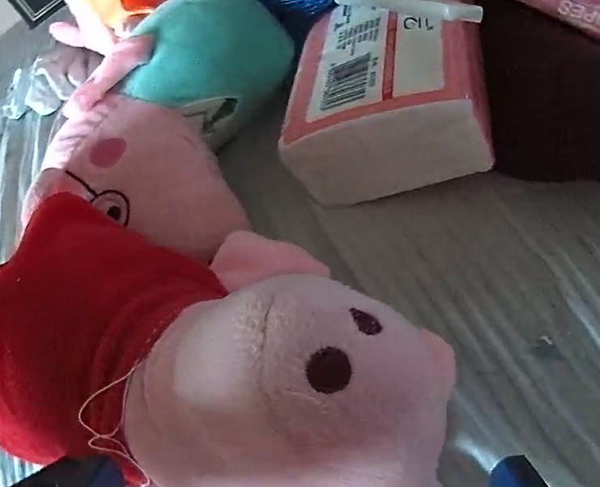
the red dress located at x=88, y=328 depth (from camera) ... 14 centimeters
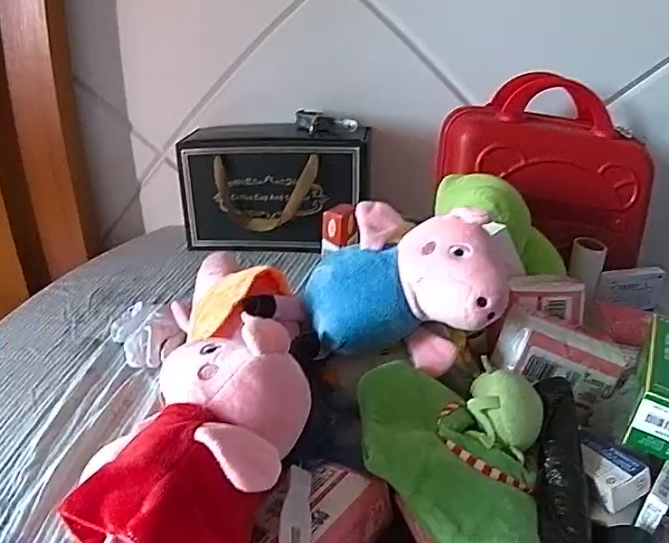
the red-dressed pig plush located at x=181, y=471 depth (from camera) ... 27 centimeters
